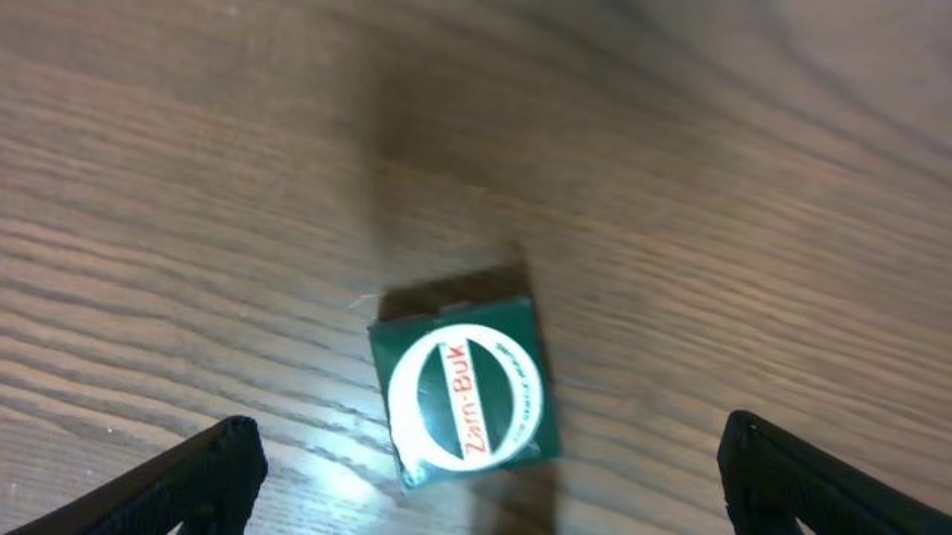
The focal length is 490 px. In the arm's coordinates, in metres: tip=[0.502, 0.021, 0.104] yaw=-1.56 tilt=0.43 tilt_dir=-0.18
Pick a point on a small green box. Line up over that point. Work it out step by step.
Small green box: at (464, 390)
Where the gripper would land: (457, 351)
Gap right in the image: about 0.003 m
Gap up in the image: about -0.014 m
Image right, in the arm's axes = (cos(yaw), sin(yaw)) = (cos(-1.56), sin(-1.56)) = (0.011, -1.000)
Image up, in the arm's axes = (-sin(yaw), cos(yaw)) = (1.000, 0.011)
Move = gap right * image right + gap up * image up = 0.003 * (0.011, -1.000) + (-0.014) * (1.000, 0.011) = (-0.014, -0.003) m
Goal = tip + move = (0.502, 0.021) + (-0.014, -0.003) = (0.488, 0.018) m
Distance to move = sqrt((-0.014)^2 + (-0.003)^2) = 0.014 m
Lined up already (within 0.02 m)? 0.014 < 0.02, so yes
